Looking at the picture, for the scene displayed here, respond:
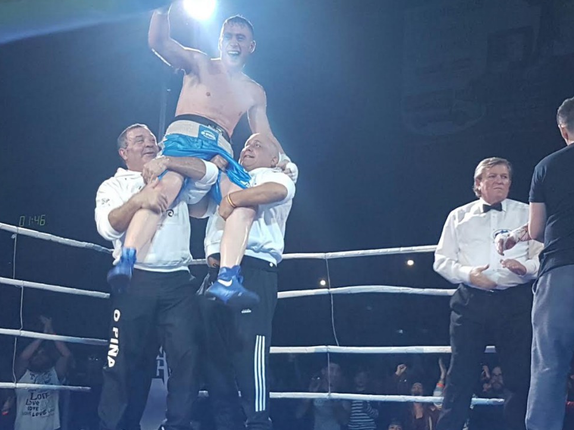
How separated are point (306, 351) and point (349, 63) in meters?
2.82

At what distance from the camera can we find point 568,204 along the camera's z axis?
1.86 m

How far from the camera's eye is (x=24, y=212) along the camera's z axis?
574 cm

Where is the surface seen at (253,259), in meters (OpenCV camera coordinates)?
(-0.12, 0.16, 2.24)

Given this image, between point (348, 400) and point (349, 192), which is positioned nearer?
point (348, 400)

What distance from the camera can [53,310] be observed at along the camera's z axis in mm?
5493

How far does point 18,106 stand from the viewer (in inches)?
217

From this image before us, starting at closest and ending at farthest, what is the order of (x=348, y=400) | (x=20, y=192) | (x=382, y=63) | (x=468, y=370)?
(x=468, y=370)
(x=348, y=400)
(x=382, y=63)
(x=20, y=192)

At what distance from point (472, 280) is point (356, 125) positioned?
2.70 metres

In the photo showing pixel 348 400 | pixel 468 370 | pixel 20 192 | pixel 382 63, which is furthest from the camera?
pixel 20 192

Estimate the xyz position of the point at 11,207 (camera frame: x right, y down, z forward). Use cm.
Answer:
(-252, -7, 574)

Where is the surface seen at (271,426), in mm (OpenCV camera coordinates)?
(-50, 699, 2074)

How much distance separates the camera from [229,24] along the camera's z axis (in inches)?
102

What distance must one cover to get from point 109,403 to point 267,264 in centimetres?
71

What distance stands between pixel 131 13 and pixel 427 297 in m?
3.18

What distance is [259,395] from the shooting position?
2.06 meters

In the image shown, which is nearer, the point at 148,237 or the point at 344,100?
the point at 148,237

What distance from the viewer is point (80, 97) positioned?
5484 millimetres

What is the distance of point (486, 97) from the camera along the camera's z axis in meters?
4.11

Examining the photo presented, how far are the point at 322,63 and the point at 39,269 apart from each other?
10.1ft

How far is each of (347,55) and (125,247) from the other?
10.1 ft

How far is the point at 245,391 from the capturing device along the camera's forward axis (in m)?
2.07

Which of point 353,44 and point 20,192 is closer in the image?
point 353,44
